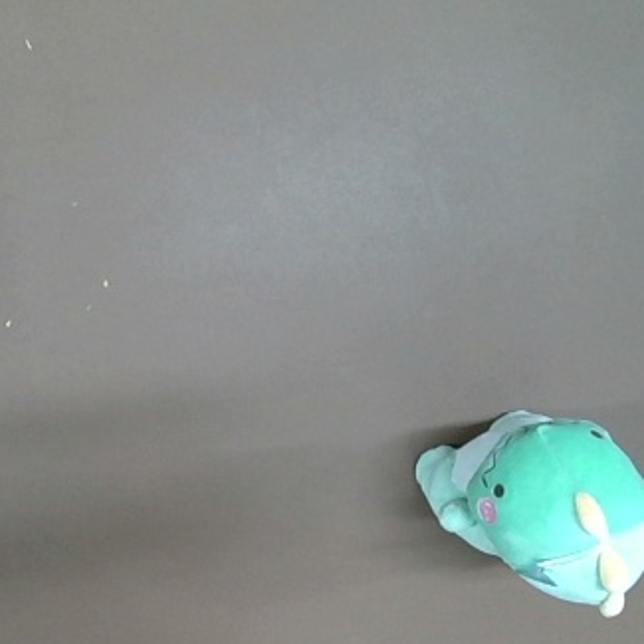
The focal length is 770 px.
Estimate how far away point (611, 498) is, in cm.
43.3
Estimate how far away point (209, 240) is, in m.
0.578
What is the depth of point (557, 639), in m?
0.642
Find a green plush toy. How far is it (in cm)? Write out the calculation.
Position in the image: (541, 494)
Opposite edges: (504, 559), (592, 423)
Size in the image = √((592 - 504)² + (559 - 423)²) = 162 px
True size ≈ 9.8 cm
Distance = focal length · true size / size in the image = 770 · 9.8 / 162 = 46.6 cm
